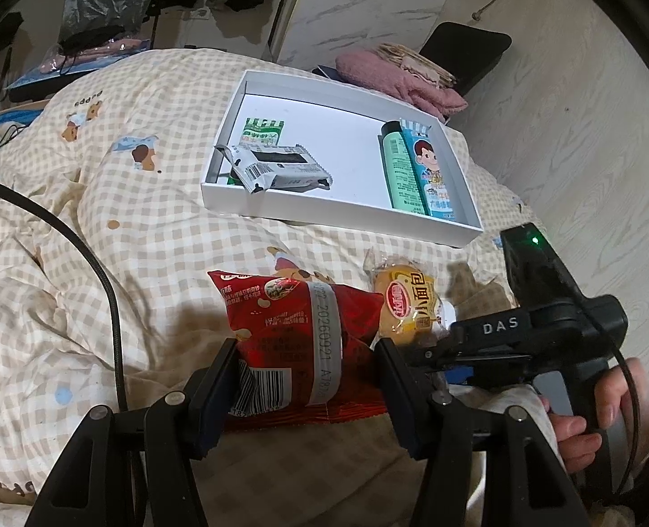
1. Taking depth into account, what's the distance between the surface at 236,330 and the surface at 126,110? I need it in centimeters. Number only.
32.1
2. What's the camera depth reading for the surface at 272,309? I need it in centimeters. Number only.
10.1
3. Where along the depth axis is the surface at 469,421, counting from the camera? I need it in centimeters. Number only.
6.2
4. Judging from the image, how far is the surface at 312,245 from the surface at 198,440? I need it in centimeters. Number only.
18.8
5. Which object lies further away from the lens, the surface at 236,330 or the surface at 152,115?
surface at 152,115
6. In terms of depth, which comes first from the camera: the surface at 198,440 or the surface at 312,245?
surface at 198,440
